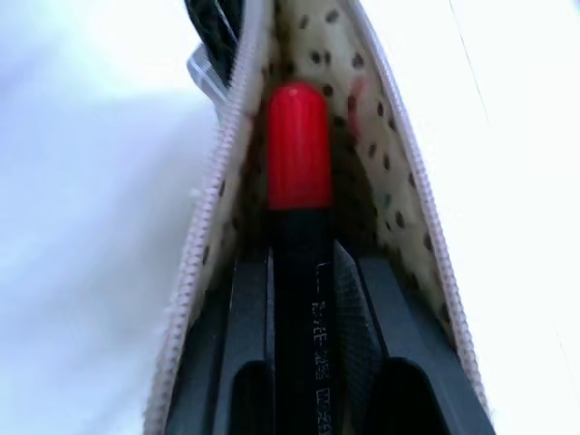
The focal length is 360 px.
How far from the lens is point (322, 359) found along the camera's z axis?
0.082 meters

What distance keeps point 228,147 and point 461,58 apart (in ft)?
0.895

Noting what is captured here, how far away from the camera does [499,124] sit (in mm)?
262

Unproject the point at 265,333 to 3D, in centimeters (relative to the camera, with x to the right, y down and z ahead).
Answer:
(-0.3, 1.9, 5.9)

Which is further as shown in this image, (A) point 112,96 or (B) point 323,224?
(A) point 112,96

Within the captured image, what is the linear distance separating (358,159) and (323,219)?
2.1 centimetres

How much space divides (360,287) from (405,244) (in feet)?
0.051

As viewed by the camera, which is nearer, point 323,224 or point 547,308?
point 323,224

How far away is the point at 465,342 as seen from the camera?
0.197 feet

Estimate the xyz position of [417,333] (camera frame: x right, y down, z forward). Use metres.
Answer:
(0.022, 0.020, 0.060)

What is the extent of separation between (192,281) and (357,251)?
3.5 centimetres

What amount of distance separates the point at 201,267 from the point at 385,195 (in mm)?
47

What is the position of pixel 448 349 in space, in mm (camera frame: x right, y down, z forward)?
(28, 23, 60)

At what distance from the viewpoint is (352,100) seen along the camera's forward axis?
92 millimetres

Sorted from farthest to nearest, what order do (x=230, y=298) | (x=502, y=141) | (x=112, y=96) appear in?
1. (x=502, y=141)
2. (x=112, y=96)
3. (x=230, y=298)

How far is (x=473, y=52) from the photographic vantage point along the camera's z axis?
0.935 ft

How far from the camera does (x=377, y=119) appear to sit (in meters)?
0.086

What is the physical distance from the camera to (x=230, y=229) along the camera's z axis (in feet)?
0.275

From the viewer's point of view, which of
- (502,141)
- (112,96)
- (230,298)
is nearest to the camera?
(230,298)

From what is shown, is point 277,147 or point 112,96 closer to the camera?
point 277,147

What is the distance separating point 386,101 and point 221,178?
1.60 inches

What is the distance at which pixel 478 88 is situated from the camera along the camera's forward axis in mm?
271

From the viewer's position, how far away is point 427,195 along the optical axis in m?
0.071
